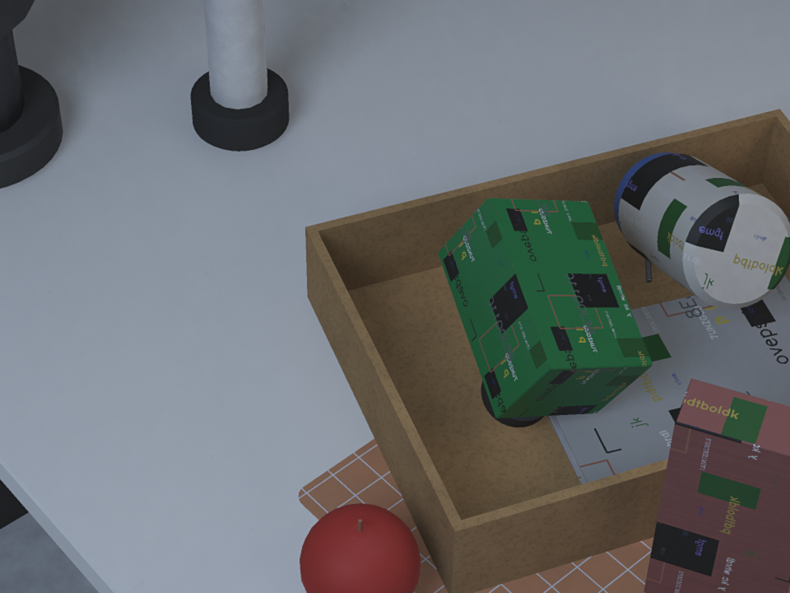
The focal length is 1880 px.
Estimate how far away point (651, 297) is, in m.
1.456
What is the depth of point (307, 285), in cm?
144.6
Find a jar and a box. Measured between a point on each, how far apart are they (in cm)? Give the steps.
Jar: at (704, 229), depth ≈ 133.1 cm
Box: at (543, 308), depth ≈ 127.4 cm
Gap in the image plane ≈ 13.0 cm
Depth gap = 133.1 - 127.4 = 5.7 cm
Total distance = sqrt(gap in the image plane^2 + depth gap^2) = sqrt(13.0^2 + 5.7^2) = 14.2 cm
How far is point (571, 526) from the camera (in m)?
1.254
